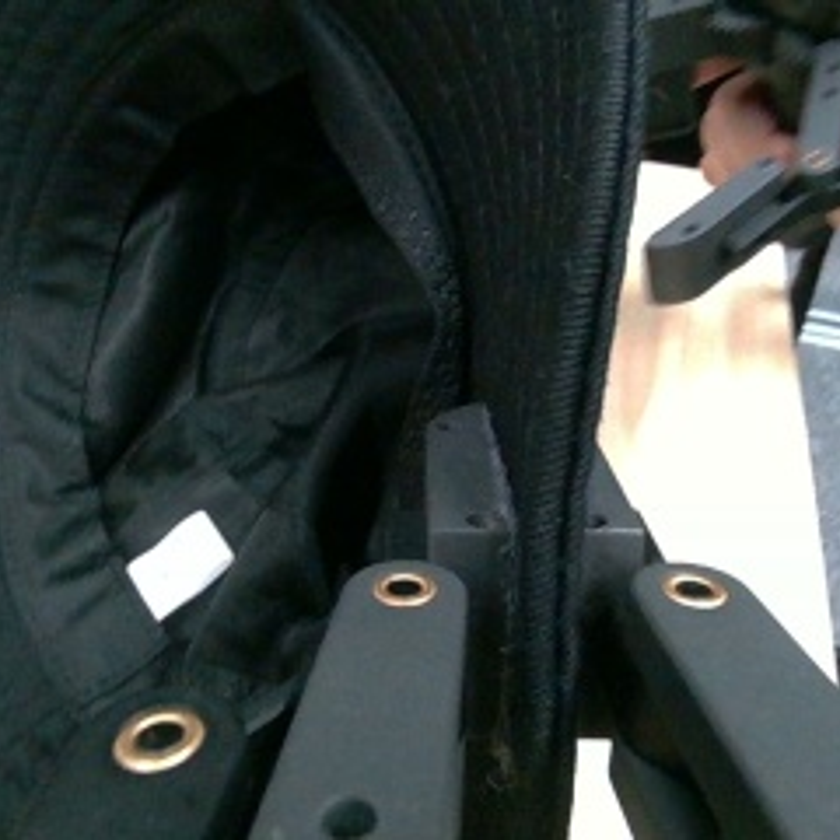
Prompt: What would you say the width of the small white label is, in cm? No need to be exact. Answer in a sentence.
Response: I'd estimate 3 cm.

